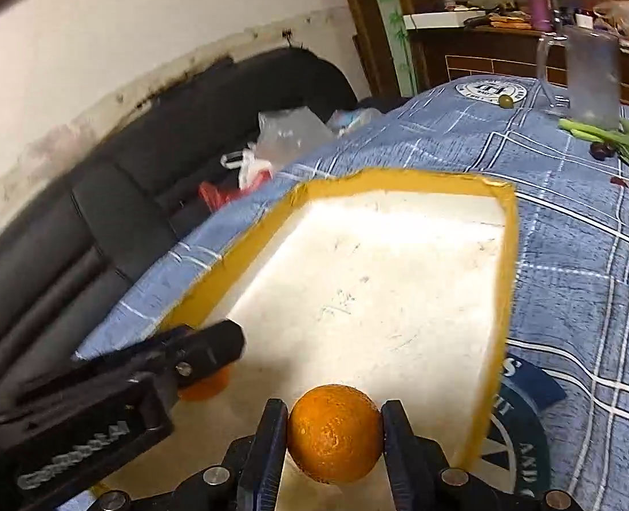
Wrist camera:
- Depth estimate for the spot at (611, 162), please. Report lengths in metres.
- 0.284 m.
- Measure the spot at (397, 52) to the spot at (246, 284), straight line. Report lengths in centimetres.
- 148.6 cm.
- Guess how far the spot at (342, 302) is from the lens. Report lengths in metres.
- 0.235 m.
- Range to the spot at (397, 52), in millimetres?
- 1347 mm.
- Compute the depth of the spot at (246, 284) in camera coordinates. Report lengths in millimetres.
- 269 mm.
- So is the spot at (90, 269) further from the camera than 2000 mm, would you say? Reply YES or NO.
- NO.
